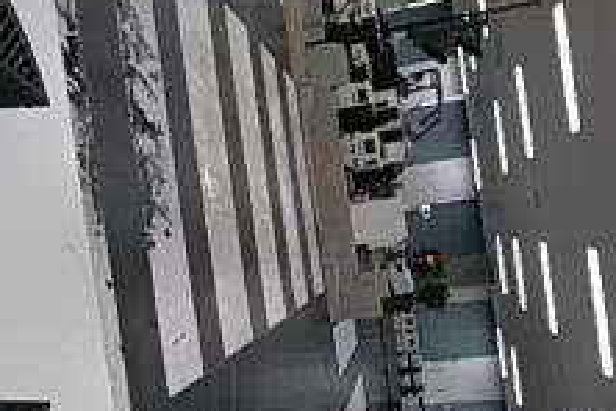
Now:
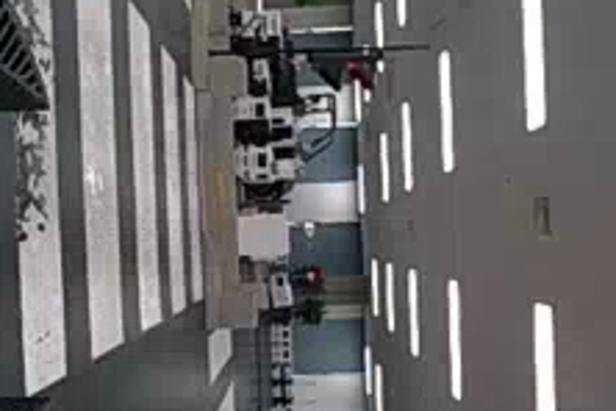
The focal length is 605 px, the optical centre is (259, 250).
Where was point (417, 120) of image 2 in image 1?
[533, 82]
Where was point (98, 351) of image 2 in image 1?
[230, 350]
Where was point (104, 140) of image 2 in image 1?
[215, 143]
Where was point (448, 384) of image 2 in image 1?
[596, 361]
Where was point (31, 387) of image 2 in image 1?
[173, 388]
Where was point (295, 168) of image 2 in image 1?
[404, 149]
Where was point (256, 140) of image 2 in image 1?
[361, 126]
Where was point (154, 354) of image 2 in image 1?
[282, 349]
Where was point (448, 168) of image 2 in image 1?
[574, 127]
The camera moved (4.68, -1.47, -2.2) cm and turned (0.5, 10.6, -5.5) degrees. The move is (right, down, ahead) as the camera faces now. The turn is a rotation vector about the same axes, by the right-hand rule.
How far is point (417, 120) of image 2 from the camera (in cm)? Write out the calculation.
Same point in image 1: (533, 82)
Lens distortion: small
Corrected for the turn = (533, 82) rotated by (-0.5, -10.6, 5.5) degrees = (420, 118)
Disparity in x = 420 - 417 = 3 px, too small to triangulate
Estimated depth ~ 787.9 cm
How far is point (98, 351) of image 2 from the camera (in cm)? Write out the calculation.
Same point in image 1: (230, 350)
Lens distortion: small
Corrected for the turn = (230, 350) rotated by (-0.5, -10.6, 5.5) degrees = (105, 350)
Disparity in x = 105 - 98 = 7 px, too small to triangulate
Estimated depth ~ 319.7 cm
